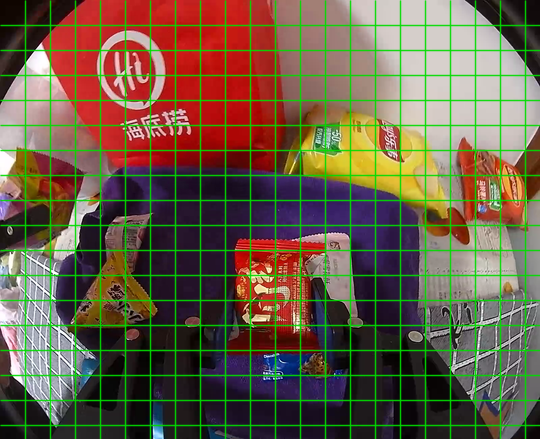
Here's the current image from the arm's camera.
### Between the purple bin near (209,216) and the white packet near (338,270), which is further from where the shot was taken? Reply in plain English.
The purple bin is deeper.

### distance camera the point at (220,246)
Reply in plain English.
It's roughly 18.4 cm from the lens.

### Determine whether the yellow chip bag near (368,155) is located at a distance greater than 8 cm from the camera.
Yes

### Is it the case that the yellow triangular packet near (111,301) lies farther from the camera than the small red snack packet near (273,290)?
Yes

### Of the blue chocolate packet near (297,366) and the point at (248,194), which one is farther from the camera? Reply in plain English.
the point at (248,194)

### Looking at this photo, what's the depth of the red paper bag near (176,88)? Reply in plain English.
Roughly 12.1 cm from the viewpoint.

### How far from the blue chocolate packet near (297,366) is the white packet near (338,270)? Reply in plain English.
About 7.8 cm, straight-line.

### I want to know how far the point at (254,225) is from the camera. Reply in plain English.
Close to 19.1 cm.

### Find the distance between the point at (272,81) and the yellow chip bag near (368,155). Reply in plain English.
11.5 cm or so.

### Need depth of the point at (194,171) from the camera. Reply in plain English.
19.5 cm, roughly.

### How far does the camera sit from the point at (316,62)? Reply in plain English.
I'd estimate 17.4 cm.

